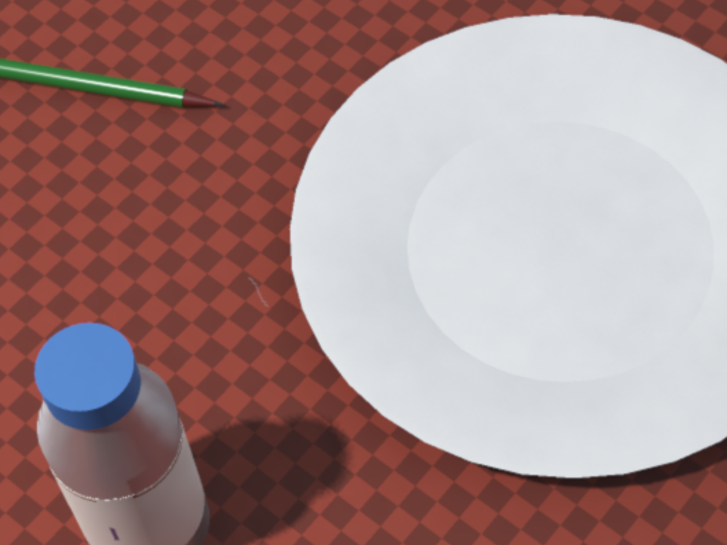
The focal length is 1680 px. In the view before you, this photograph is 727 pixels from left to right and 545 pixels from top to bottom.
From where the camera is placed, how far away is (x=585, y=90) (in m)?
0.690

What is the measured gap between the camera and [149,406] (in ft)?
1.716

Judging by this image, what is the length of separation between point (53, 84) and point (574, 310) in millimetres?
241

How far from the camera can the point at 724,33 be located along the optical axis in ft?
2.338

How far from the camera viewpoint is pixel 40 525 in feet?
2.007

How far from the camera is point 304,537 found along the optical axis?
0.604 metres

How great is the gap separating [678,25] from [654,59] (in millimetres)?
36

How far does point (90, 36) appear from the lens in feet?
2.389

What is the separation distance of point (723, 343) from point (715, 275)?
33 millimetres

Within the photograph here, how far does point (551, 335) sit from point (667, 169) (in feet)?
0.295

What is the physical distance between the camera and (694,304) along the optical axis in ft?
2.103

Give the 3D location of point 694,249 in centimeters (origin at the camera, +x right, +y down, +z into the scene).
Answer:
(12.9, -0.9, 65.4)

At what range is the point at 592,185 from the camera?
67.1cm

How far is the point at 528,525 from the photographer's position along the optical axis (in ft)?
1.977

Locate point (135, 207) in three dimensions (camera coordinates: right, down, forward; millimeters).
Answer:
(-92, -26, 681)

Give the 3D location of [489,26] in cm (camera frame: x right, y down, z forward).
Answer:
(5.2, -10.2, 69.8)
